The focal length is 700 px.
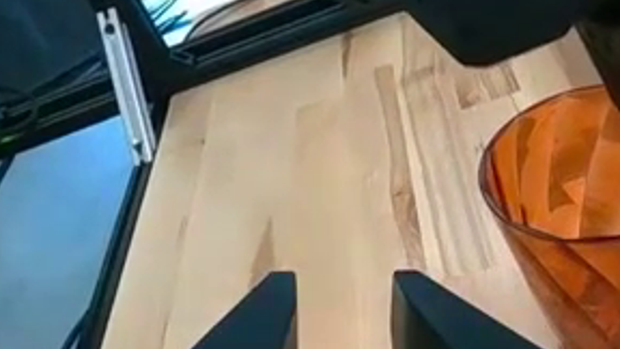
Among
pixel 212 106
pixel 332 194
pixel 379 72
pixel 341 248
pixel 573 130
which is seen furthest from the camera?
pixel 212 106

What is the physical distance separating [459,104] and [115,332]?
30.0cm

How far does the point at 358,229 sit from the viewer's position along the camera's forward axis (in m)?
0.467

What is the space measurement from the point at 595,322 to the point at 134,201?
421 mm

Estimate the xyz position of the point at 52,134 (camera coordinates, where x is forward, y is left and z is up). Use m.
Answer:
(0.768, 0.287, 0.044)

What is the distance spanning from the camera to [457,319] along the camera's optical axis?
0.283 ft

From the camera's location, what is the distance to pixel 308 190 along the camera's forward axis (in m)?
0.518

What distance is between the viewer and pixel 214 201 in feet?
1.824

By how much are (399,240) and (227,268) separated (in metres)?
0.126

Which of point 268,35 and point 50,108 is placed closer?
point 268,35

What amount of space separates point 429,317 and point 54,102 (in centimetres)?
76.6

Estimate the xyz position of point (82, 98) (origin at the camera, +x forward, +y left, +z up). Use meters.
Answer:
(0.768, 0.253, 0.085)

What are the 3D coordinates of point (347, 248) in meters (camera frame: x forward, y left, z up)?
(0.456, -0.024, -0.049)

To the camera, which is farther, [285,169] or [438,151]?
[285,169]

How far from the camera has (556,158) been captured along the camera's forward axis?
0.993 feet

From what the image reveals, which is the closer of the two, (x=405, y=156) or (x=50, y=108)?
(x=405, y=156)

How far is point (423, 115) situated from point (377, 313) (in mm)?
187

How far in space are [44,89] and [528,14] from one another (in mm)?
719

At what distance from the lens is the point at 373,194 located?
0.486m

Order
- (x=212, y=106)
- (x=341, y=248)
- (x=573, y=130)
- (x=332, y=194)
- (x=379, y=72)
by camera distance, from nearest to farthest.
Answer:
(x=573, y=130) → (x=341, y=248) → (x=332, y=194) → (x=379, y=72) → (x=212, y=106)

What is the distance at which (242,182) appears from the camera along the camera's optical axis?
0.562 meters

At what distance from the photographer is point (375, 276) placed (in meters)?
0.428

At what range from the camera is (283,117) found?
24.10 inches
